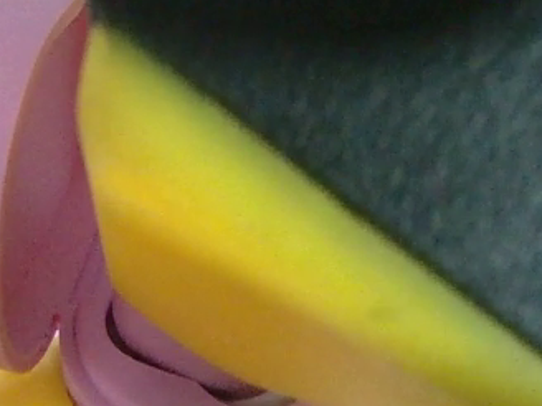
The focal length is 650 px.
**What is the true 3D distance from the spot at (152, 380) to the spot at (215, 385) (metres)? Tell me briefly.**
roughly 0.007 m

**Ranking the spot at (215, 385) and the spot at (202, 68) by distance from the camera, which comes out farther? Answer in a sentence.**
The spot at (215, 385) is farther.

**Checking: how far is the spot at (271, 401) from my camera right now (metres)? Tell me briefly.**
Roughly 0.069 m.

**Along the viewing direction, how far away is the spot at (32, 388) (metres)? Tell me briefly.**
Maybe 0.072 m.

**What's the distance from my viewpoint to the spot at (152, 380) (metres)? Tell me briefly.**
0.068 m from the camera.

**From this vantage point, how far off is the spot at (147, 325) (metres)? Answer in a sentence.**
The camera is 0.071 m from the spot at (147, 325).

